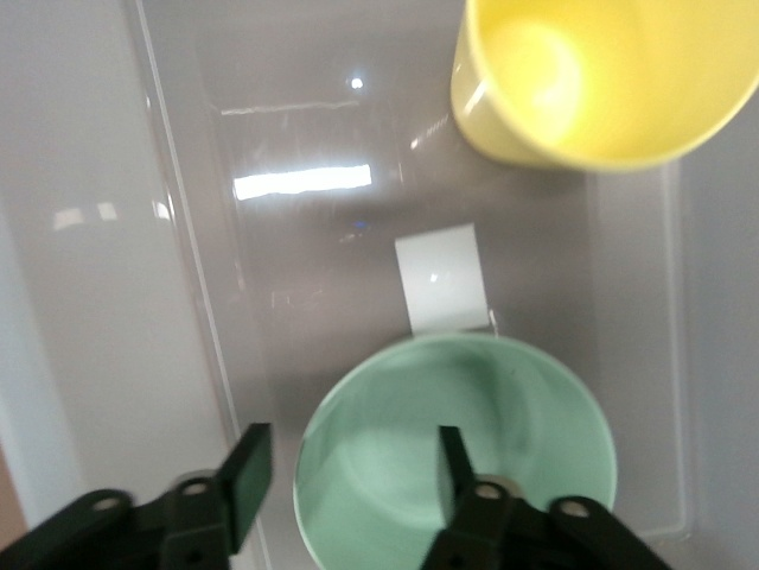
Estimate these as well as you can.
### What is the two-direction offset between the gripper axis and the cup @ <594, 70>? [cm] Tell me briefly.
Go 9.3 cm to the right and 14.7 cm up.

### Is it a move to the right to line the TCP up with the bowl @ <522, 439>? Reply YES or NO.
YES

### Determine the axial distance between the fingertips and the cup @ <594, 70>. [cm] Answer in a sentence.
The cup @ <594, 70> lies ahead of the gripper tips, along the gripper axis, by 2.8 cm.

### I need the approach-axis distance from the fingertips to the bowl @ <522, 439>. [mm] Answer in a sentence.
The forward distance from the fingertips along the approach axis to the bowl @ <522, 439> is 47 mm.

